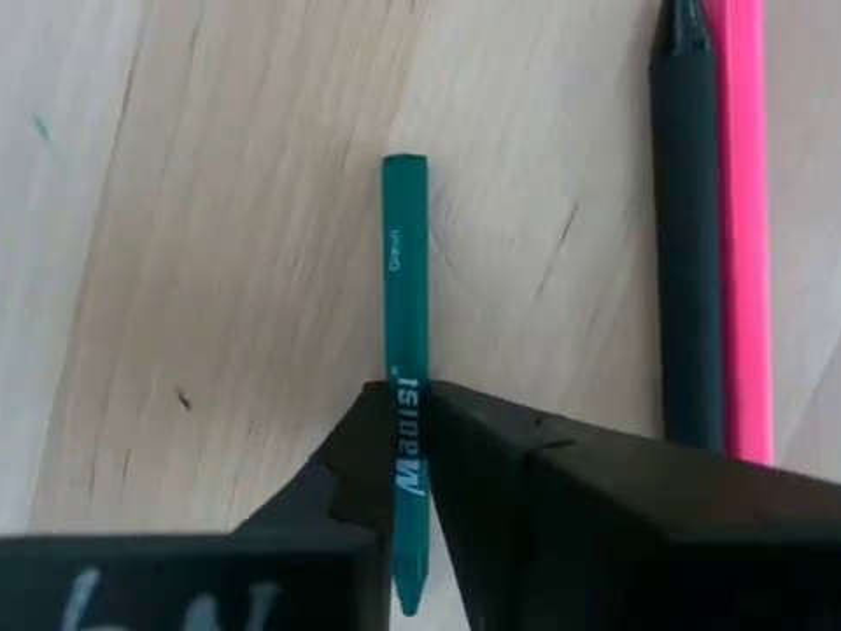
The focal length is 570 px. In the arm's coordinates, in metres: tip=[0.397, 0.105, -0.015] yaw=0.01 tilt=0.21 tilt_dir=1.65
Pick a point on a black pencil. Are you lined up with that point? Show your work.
Black pencil: pixel (689, 211)
Where the gripper would land: (417, 410)
Gap right in the image ~ 0.044 m
Gap up in the image ~ 0.038 m
Image right, in the arm's axes = (cos(yaw), sin(yaw)) = (cos(0.01), sin(0.01)) = (1.000, 0.010)
Image up, in the arm's axes = (-sin(yaw), cos(yaw)) = (-0.010, 1.000)
Move = gap right * image right + gap up * image up = 0.044 * (1.000, 0.010) + 0.038 * (-0.010, 1.000) = (0.044, 0.038) m
Goal = tip + move = (0.397, 0.105) + (0.044, 0.038) = (0.441, 0.143) m
Length of the move = sqrt(0.044**2 + 0.038**2) = 0.058 m
Lined up (within 0.02 m)? 0.058 >= 0.02, so no
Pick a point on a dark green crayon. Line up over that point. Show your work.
Dark green crayon: pixel (400, 263)
Where the gripper would land: (417, 410)
Gap right in the image ~ -0.004 m
Gap up in the image ~ 0.028 m
Image right, in the arm's axes = (cos(yaw), sin(yaw)) = (cos(0.01), sin(0.01)) = (1.000, 0.010)
Image up, in the arm's axes = (-sin(yaw), cos(yaw)) = (-0.010, 1.000)
Move = gap right * image right + gap up * image up = -0.004 * (1.000, 0.010) + 0.028 * (-0.010, 1.000) = (-0.004, 0.028) m
Goal = tip + move = (0.397, 0.105) + (-0.004, 0.028) = (0.393, 0.133) m
Length of the move = sqrt((-0.004)**2 + 0.028**2) = 0.028 m
Lined up to begin with (within 0.02 m)? 0.028 >= 0.02, so no
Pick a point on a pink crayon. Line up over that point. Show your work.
Pink crayon: pixel (747, 211)
Where the gripper would land: (417, 410)
Gap right in the image ~ 0.054 m
Gap up in the image ~ 0.037 m
Image right, in the arm's axes = (cos(yaw), sin(yaw)) = (cos(0.01), sin(0.01)) = (1.000, 0.010)
Image up, in the arm's axes = (-sin(yaw), cos(yaw)) = (-0.010, 1.000)
Move = gap right * image right + gap up * image up = 0.054 * (1.000, 0.010) + 0.037 * (-0.010, 1.000) = (0.054, 0.038) m
Goal = tip + move = (0.397, 0.105) + (0.054, 0.038) = (0.451, 0.143) m
Length of the move = sqrt(0.054**2 + 0.038**2) = 0.066 m
Lined up to begin with (within 0.02 m)? 0.066 >= 0.02, so no
